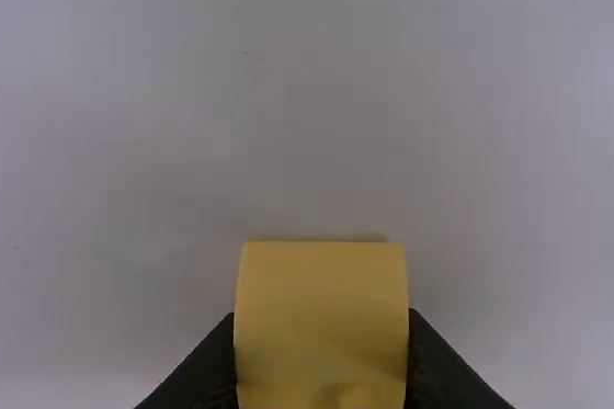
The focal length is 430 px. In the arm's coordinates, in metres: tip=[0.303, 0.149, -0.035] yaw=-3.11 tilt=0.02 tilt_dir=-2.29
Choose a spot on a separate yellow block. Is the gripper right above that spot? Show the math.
Separate yellow block: at (320, 314)
Spot straight below the gripper: (322, 334)
Offset right in the picture ≈ -0.001 m
Offset up in the picture ≈ 0.014 m
Picture right, in the arm's axes = (cos(yaw), sin(yaw)) = (cos(-3.11), sin(-3.11)) = (-1.000, -0.032)
Picture up, in the arm's axes = (-sin(yaw), cos(yaw)) = (0.032, -1.000)
Move = offset right * picture right + offset up * picture up = -0.001 * (-1.000, -0.032) + 0.014 * (0.032, -1.000) = (0.001, -0.014) m
New position = tip + move = (0.303, 0.149) + (0.001, -0.014) = (0.304, 0.135) m
Distance to move = sqrt(0.001^2 + (-0.014)^2) = 0.014 m
Lined up (within 0.02 m)? 0.014 < 0.02, so yes
